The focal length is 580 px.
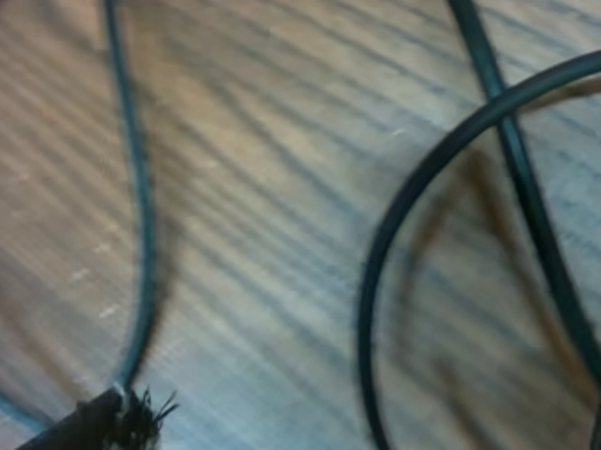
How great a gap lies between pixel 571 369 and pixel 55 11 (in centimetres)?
16.3

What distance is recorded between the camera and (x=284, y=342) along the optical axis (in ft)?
0.480

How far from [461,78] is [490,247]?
0.135 feet

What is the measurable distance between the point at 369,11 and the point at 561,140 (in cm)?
5.6

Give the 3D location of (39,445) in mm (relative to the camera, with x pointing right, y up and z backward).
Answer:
(-31, -27, -76)

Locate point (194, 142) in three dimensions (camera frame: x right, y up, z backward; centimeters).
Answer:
(-2.7, 2.1, -15.3)

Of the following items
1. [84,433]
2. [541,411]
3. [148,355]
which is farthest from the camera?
[148,355]

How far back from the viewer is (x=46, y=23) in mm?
166

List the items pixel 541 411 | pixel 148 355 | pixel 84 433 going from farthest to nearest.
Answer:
1. pixel 148 355
2. pixel 541 411
3. pixel 84 433

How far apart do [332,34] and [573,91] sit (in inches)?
2.37

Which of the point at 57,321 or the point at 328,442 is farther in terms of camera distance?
the point at 57,321

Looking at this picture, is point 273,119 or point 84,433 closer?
point 84,433

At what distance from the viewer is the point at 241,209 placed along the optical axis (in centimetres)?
15.0

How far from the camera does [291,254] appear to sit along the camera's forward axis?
146mm

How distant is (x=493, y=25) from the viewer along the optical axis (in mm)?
132

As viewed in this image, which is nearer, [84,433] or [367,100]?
[84,433]

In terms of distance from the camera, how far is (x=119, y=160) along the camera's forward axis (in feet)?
0.523

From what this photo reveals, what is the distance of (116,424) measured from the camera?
0.282ft

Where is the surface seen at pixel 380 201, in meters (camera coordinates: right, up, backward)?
(0.020, 0.006, -0.139)

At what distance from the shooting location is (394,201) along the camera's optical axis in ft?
0.452

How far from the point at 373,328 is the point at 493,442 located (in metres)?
0.039

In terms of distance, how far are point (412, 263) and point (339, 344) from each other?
2.7cm

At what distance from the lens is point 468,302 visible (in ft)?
0.438
